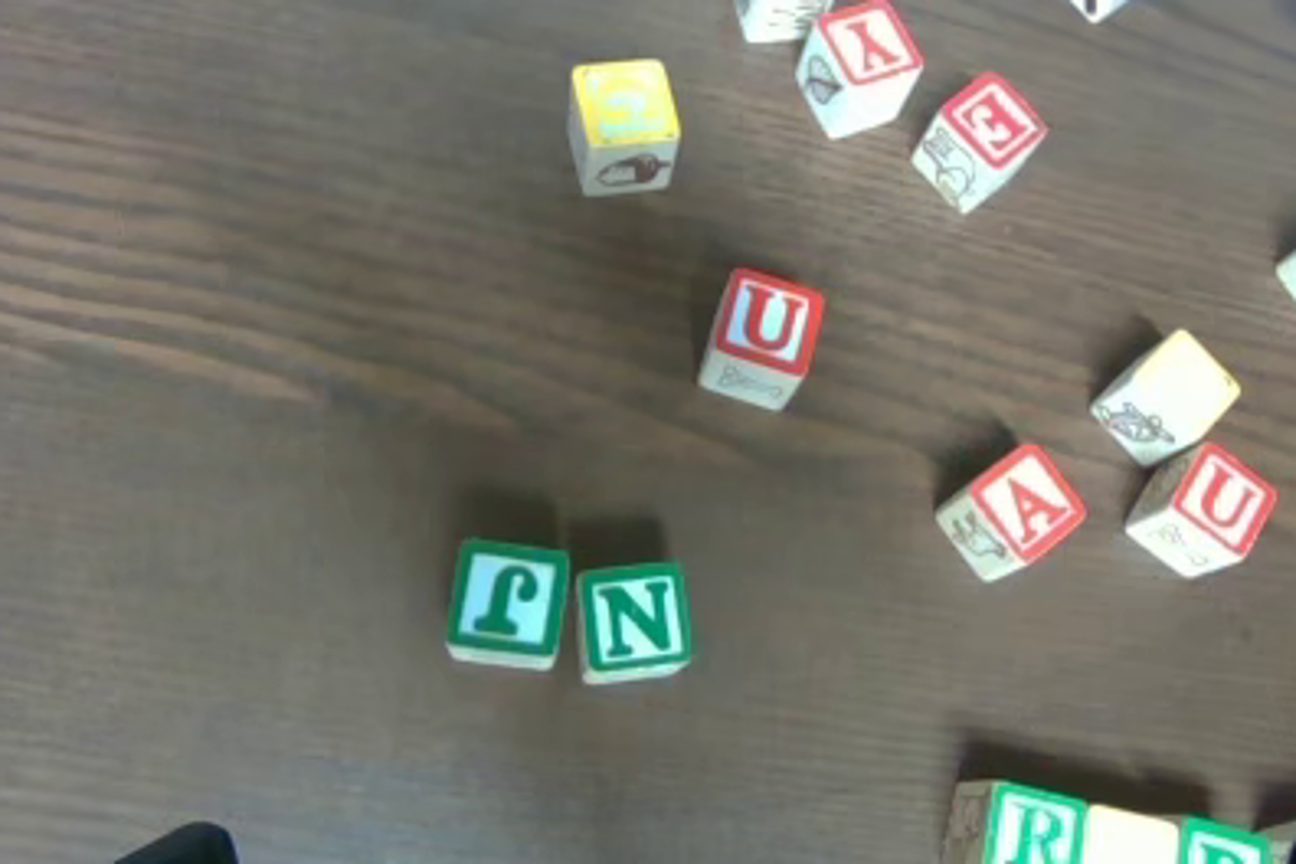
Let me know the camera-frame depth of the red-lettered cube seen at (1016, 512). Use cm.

~33.0cm

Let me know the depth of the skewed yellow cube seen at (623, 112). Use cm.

~33.8cm

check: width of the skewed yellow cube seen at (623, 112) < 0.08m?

yes

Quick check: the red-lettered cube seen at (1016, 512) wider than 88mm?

no

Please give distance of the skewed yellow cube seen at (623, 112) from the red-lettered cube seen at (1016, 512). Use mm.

~177mm

